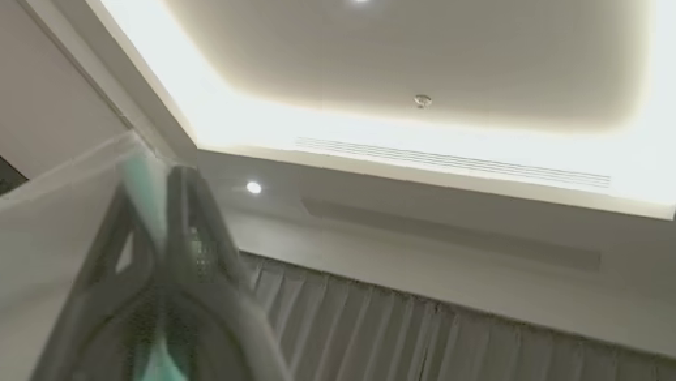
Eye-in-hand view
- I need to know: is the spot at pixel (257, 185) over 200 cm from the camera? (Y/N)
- Y
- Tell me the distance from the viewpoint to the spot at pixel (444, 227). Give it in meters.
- approximately 3.552 m
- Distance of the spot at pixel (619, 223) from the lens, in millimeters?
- approximately 3063 mm
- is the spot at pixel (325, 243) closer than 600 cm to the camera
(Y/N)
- Y
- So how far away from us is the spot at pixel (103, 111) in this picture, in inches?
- approximately 126.0 in
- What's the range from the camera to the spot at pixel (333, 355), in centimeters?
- approximately 380.5 cm
